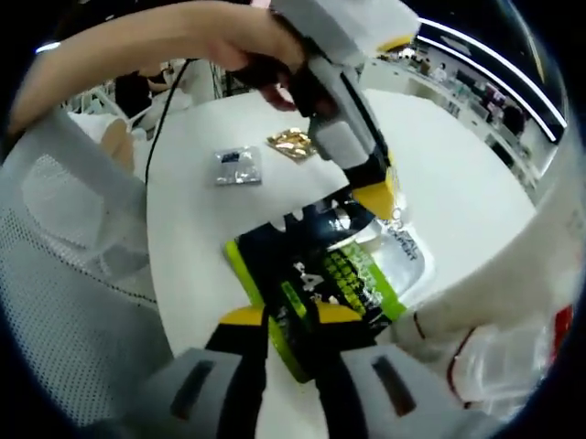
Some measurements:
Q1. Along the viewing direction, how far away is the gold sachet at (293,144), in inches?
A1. 9.3 in

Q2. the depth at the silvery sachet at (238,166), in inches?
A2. 8.1 in

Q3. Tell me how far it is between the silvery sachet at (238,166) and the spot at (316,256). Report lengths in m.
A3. 0.133 m

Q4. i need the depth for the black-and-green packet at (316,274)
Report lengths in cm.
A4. 13.6 cm

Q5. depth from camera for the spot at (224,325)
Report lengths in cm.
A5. 7.9 cm

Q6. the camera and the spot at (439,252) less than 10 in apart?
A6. Yes

